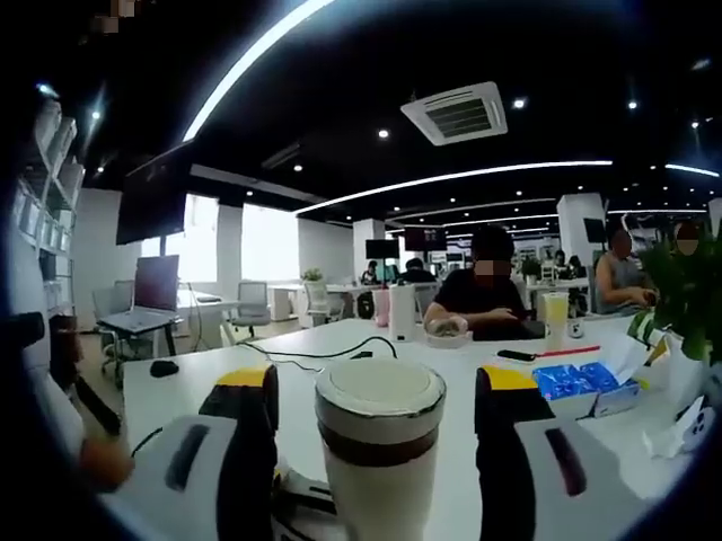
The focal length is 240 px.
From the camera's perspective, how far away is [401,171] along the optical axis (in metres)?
4.271

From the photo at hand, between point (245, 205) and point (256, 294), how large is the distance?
2689mm

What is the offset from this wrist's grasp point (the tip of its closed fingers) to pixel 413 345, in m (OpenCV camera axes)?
(0.129, 0.242, 0.677)

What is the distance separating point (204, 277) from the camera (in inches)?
146.08

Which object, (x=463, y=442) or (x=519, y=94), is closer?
(x=463, y=442)

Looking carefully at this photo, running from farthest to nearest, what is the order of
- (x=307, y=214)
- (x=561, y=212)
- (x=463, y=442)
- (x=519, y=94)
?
1. (x=307, y=214)
2. (x=561, y=212)
3. (x=519, y=94)
4. (x=463, y=442)

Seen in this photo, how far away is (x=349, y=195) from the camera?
197.33 inches

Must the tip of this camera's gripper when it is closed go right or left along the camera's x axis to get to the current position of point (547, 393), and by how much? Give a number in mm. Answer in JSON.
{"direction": "right", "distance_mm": 278}

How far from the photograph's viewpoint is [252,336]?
2746 mm

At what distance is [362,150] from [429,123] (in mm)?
1561

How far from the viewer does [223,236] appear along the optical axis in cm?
417.3

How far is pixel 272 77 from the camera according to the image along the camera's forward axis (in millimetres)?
1746

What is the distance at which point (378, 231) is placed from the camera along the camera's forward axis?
19.654 feet

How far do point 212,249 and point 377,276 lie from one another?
3.300 m

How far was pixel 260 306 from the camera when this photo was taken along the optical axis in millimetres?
2918

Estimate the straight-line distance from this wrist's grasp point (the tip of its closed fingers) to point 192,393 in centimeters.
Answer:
54.1

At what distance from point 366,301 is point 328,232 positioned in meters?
3.227

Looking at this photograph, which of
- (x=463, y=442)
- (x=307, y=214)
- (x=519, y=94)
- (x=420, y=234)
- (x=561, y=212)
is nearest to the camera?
(x=463, y=442)

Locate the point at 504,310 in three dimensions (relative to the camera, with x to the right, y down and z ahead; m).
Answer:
(0.533, 0.197, 0.852)

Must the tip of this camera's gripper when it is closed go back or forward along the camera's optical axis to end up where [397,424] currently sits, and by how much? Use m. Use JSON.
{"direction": "back", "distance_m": 0.051}

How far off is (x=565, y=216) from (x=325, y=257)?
605.5 centimetres

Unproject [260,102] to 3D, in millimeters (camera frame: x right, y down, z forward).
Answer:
(-1357, -1909, 2111)

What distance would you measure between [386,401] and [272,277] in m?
5.582

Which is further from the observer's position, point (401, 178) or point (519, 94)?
point (401, 178)

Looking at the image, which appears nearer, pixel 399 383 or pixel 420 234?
pixel 399 383

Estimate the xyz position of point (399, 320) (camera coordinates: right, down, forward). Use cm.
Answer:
(9.8, 22.1, 87.7)

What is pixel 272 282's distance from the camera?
5.126 meters
